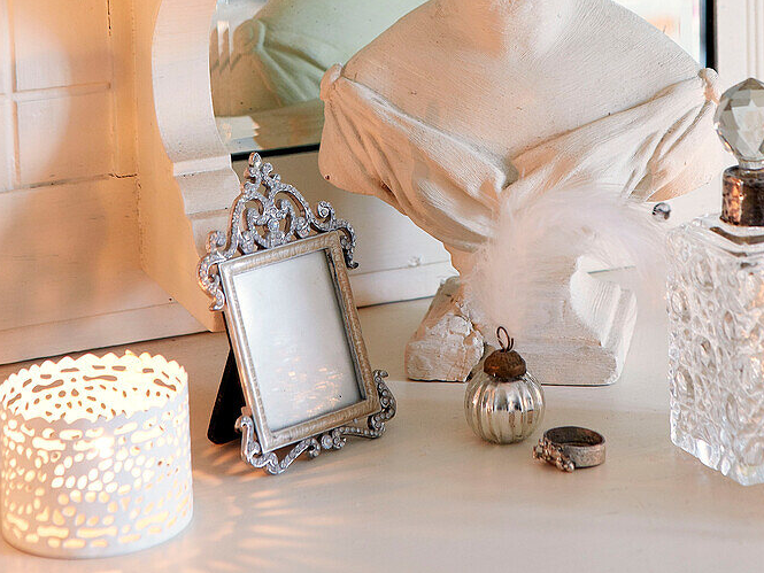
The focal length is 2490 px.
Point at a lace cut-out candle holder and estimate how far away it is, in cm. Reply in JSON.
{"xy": [94, 455], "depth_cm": 86.0}
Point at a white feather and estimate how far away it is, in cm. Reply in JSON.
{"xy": [558, 250], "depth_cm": 96.0}
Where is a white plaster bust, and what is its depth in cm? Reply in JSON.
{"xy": [517, 67], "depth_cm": 100.3}
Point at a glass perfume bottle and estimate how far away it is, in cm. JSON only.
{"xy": [763, 317], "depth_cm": 89.8}
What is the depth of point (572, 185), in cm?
97.9
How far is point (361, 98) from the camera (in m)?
0.999
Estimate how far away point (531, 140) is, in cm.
99.4
